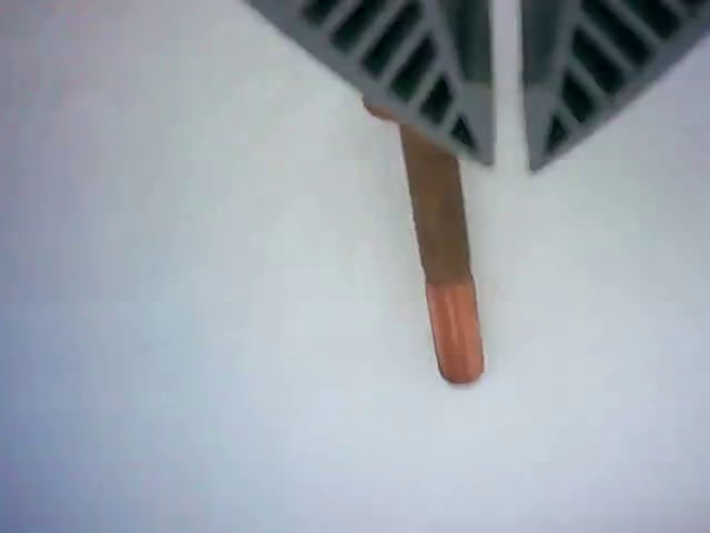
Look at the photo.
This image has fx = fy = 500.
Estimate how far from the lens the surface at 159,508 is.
Roughly 0.176 meters.
